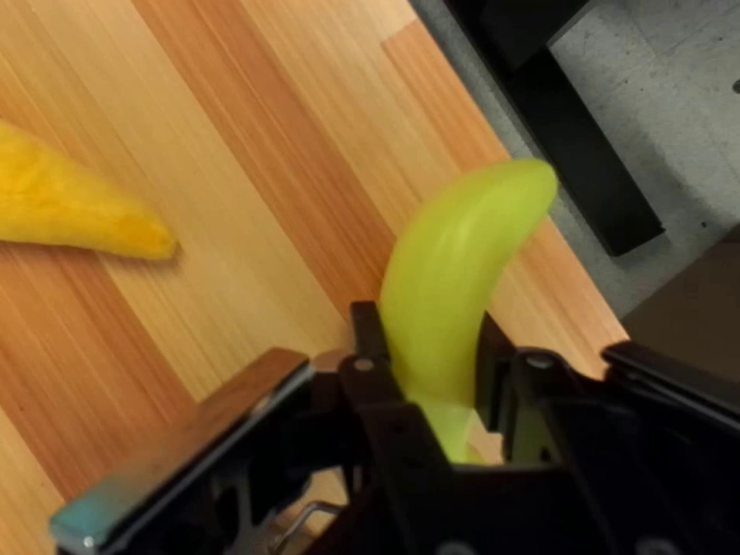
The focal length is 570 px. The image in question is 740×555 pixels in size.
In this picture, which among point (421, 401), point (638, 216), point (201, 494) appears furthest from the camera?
point (638, 216)

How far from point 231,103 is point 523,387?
0.507ft

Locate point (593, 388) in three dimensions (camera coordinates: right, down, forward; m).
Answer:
(0.050, 0.025, 0.130)

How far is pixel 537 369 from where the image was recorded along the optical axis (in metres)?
0.129

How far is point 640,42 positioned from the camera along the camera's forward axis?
821mm

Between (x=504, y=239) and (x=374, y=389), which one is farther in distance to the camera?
(x=504, y=239)

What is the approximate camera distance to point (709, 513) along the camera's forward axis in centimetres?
11.1

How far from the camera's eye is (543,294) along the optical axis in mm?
223

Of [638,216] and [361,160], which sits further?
[638,216]

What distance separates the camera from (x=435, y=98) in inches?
8.52

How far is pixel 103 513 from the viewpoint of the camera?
0.265 feet

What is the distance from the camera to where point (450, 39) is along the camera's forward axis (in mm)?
837

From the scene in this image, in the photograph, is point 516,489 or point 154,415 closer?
point 516,489

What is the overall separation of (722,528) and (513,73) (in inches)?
31.30

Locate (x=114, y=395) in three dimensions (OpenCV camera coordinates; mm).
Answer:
(-103, 48, 221)

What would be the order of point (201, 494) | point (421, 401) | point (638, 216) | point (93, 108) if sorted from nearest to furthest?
point (201, 494) < point (421, 401) < point (93, 108) < point (638, 216)

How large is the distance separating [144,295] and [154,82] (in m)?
0.083

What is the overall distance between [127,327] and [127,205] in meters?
0.054

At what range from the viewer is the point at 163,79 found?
8.43 inches

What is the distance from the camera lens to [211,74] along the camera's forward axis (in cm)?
21.4

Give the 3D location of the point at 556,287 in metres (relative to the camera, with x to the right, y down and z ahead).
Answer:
(0.071, 0.004, 0.223)

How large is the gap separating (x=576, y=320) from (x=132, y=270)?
174 mm

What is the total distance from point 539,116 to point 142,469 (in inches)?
32.41
